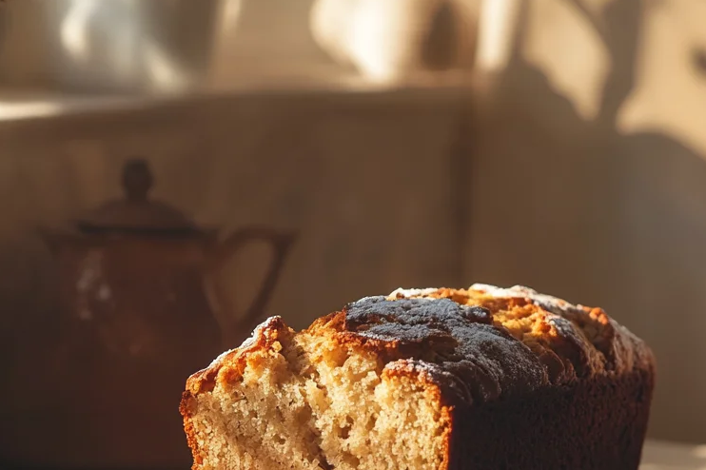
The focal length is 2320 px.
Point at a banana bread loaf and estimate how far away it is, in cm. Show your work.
Location: (420, 434)
Edge pixels: (197, 469), (650, 396)
Size in pixels = √((650 - 197)² + (469 - 396)²) = 459 px
Actual size ≈ 19.2 cm
Depth = focal length · actual size / size in pixels = 2320 · 19.2 / 459 = 97.0 cm
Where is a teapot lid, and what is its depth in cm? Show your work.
Location: (137, 208)
Edge pixels: (83, 216), (194, 222)
Size in pixels = √((194 - 83)² + (222 - 216)²) = 111 px
Actual size ≈ 5.7 cm
Depth = focal length · actual size / size in pixels = 2320 · 5.7 / 111 = 119.1 cm
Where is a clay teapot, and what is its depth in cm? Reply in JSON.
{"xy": [123, 339], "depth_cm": 117.6}
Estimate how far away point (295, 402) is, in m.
0.962
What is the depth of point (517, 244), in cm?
150.9
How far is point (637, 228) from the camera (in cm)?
142.9
